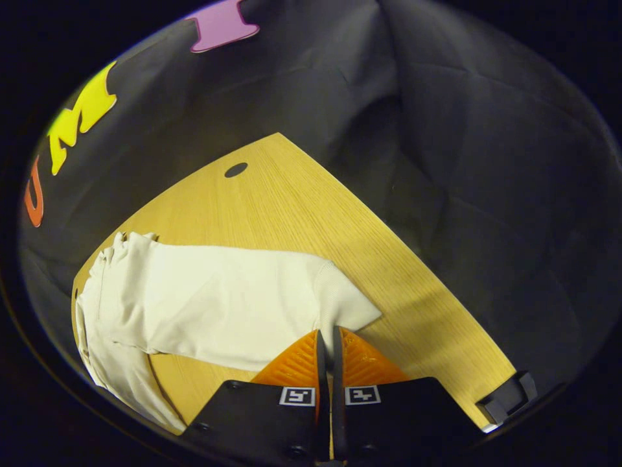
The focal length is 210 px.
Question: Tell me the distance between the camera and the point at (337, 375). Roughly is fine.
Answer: It's about 79 millimetres away.

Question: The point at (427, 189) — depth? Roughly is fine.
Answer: I'd say 497 millimetres.

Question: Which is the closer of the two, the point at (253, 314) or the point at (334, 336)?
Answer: The point at (334, 336) is the nearer one.

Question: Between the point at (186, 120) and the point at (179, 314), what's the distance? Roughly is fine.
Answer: 480 millimetres

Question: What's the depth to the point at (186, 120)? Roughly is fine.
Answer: Somewhere near 368 millimetres.

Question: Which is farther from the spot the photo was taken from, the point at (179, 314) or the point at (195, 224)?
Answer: The point at (195, 224), I'd say.

